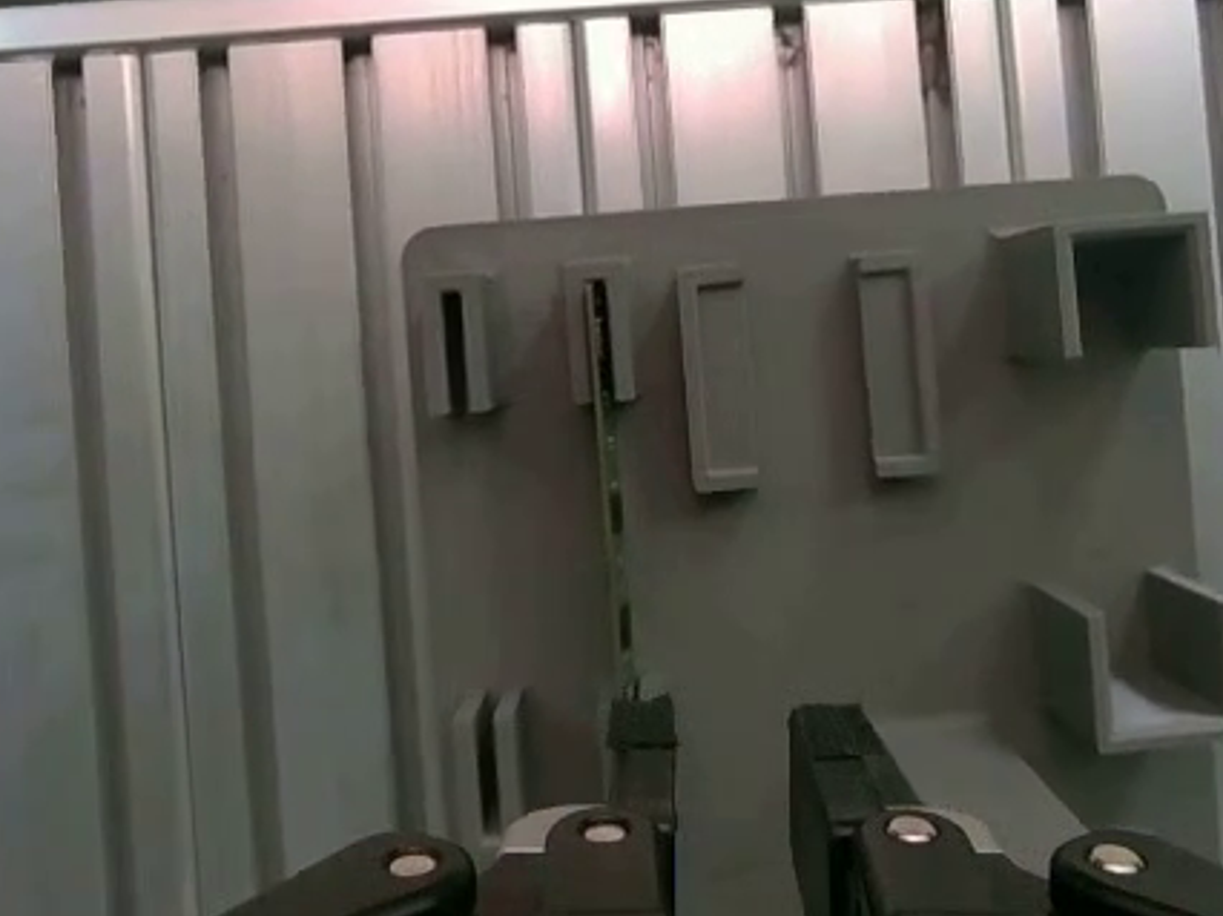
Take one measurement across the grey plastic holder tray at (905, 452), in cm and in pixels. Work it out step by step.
True size ≈ 20.8 cm
Edge pixels: (417, 617), (1193, 560)
Size in pixels = √((1193 - 417)² + (617 - 560)²) = 778 px
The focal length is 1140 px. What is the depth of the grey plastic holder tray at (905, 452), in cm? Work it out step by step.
Depth = focal length · true size / size in pixels = 1140 · 20.8 / 778 = 30.5 cm
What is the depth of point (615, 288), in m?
0.283
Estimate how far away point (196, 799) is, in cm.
30.5
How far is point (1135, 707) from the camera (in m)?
0.278
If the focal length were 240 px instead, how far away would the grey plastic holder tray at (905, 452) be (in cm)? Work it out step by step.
Depth = focal length · true size / size in pixels = 240 · 20.8 / 778 = 6.4 cm
